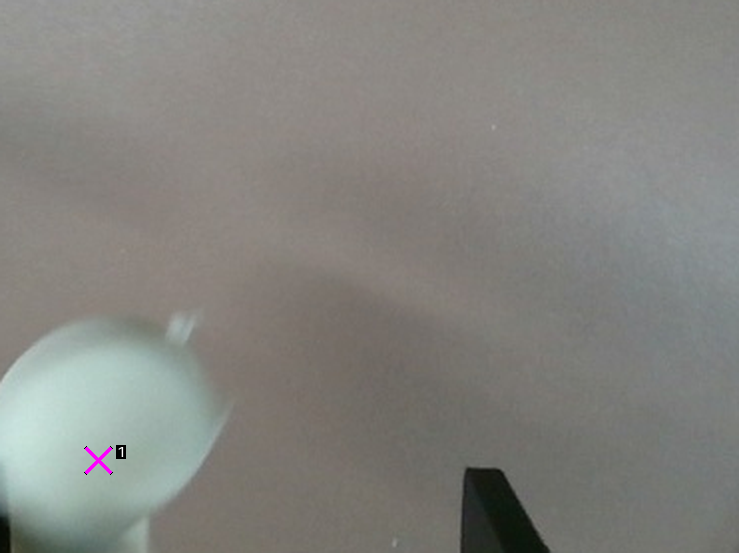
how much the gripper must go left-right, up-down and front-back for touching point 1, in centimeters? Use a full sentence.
The end effector reaches point 1 with its fingertips after moving 2.9 centimetres left, 1.1 centimetres up and 0.2 centimetres forward.
